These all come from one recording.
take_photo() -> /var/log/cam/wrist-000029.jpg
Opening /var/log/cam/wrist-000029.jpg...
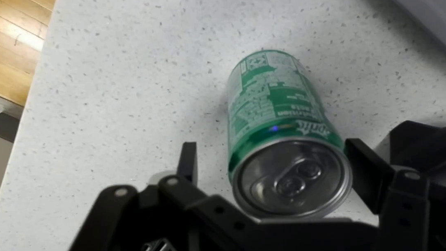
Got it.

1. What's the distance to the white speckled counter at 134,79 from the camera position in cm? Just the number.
22.2
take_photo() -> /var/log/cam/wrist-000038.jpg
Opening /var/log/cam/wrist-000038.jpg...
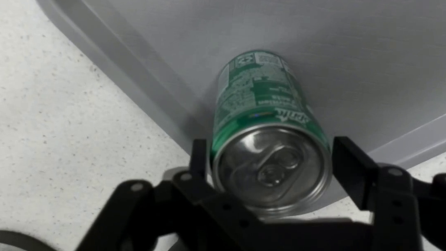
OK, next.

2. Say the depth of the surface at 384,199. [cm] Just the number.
9.5
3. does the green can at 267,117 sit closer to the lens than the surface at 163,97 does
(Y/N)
Y.
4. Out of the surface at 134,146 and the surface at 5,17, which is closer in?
surface at 5,17
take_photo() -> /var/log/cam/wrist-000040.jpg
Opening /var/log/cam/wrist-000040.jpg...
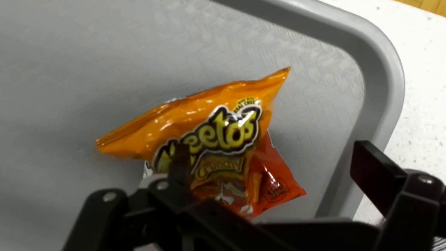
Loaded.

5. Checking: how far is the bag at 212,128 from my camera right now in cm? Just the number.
16.3
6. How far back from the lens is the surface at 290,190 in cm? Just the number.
21.0
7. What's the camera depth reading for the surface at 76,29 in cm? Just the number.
20.5
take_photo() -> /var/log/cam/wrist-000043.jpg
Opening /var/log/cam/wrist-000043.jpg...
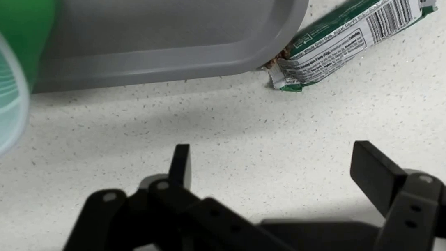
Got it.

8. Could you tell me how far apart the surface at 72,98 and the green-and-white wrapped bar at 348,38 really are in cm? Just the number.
22.6
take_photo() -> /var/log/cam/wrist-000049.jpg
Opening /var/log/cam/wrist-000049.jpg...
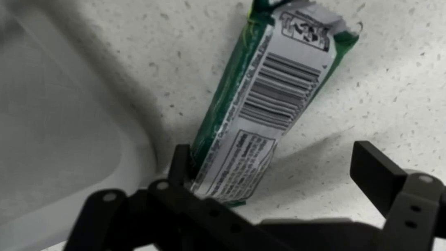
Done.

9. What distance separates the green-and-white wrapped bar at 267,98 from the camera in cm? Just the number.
12.9
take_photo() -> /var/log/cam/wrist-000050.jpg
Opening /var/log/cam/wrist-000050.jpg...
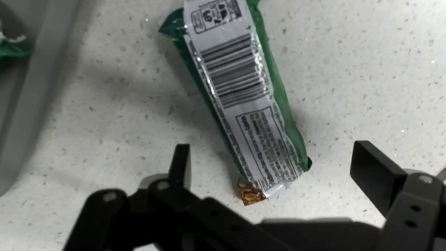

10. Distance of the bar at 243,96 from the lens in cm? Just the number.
14.9
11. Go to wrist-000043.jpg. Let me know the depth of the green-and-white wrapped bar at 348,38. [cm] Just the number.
22.8
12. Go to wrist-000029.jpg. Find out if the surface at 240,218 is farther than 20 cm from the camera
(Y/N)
N.
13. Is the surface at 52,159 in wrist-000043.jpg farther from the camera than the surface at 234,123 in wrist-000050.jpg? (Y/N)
Y.
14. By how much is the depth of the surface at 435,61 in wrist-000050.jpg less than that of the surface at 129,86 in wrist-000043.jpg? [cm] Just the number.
7.5
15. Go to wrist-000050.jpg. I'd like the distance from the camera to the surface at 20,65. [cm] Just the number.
15.4
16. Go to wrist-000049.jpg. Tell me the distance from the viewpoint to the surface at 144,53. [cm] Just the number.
13.7
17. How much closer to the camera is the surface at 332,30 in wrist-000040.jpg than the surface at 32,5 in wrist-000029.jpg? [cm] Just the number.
83.1
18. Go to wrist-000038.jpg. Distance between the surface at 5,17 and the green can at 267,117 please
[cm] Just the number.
20.2
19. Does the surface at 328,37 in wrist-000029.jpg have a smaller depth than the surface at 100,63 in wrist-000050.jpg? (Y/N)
N.
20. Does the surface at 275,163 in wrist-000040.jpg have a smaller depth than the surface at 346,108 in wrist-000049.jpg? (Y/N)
N.
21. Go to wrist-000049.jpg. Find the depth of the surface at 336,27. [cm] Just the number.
11.8
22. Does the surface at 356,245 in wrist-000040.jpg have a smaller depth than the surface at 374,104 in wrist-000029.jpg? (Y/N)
Y.
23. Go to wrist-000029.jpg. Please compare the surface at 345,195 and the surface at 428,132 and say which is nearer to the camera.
surface at 345,195
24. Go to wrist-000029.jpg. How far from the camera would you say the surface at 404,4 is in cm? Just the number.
17.2
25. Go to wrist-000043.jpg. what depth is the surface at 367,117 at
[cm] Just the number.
31.6
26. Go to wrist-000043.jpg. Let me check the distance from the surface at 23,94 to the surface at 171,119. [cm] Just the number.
17.1
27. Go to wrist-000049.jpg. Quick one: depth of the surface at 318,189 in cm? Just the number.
20.8
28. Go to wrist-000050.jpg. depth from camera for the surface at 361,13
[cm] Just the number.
15.9
